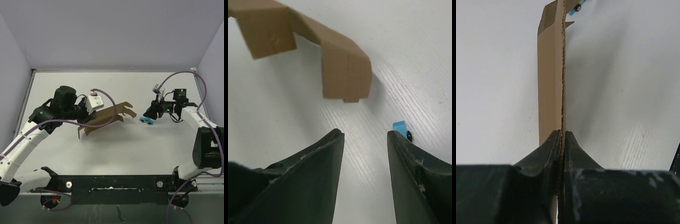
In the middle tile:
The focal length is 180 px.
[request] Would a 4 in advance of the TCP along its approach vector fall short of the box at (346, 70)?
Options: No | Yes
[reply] No
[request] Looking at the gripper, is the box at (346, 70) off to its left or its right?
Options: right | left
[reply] left
